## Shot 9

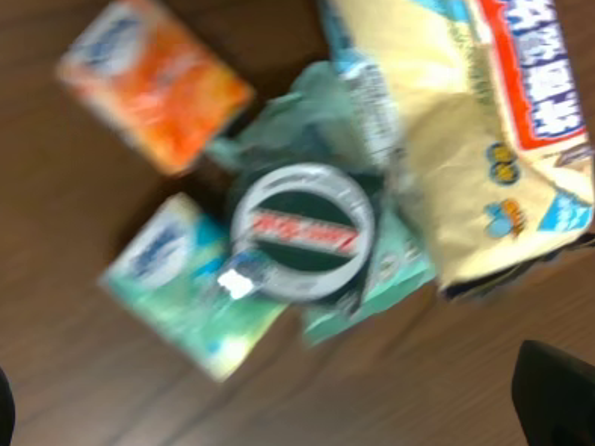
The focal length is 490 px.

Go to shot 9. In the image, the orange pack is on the left.
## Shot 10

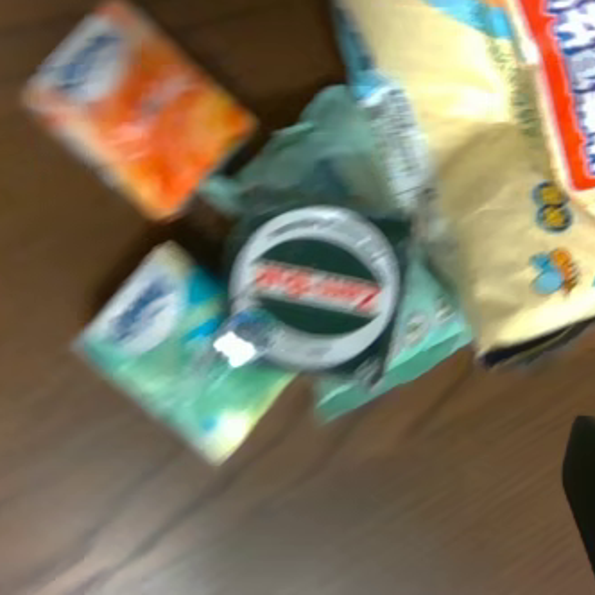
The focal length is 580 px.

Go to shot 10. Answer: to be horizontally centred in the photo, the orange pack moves right.
